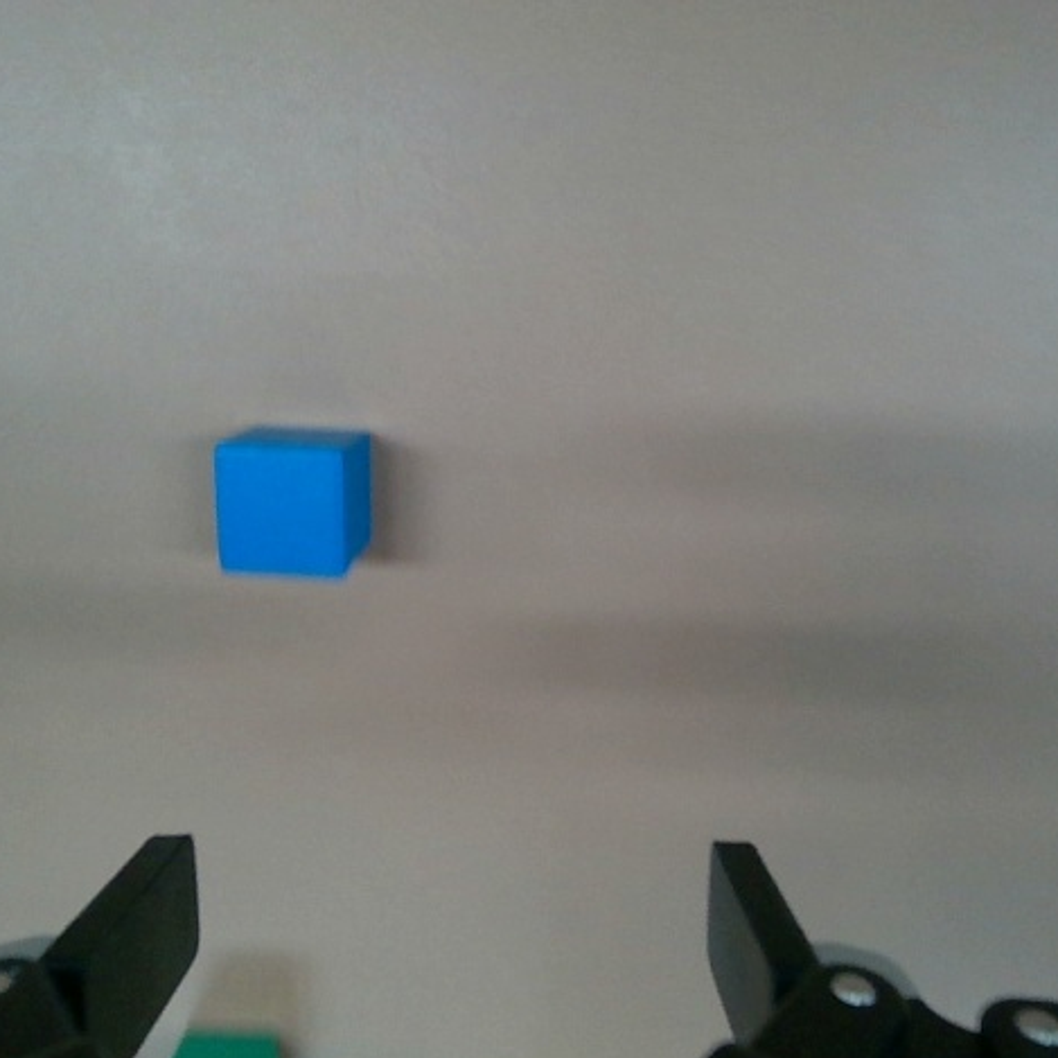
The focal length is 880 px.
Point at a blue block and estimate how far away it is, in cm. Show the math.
Position in the image: (292, 486)
Edge pixels: (215, 501), (371, 501)
Span in pixels = 371 - 215 = 156 px
Real span ≈ 6.0 cm
Distance = focal length × real span / span in pixels = 880 × 6.0 / 156 = 33.8 cm
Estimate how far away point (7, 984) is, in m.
0.10
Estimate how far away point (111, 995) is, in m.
0.12
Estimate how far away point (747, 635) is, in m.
0.39
